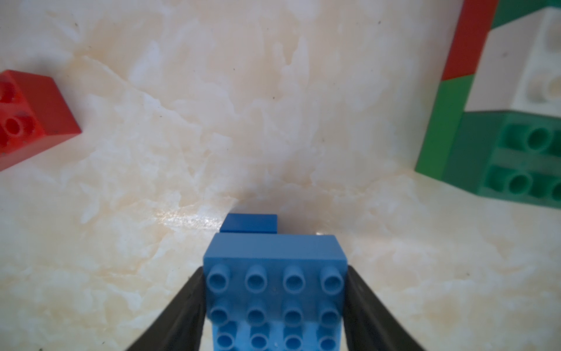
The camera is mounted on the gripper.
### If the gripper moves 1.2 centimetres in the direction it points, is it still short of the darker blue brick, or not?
yes

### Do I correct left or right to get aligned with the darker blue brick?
left

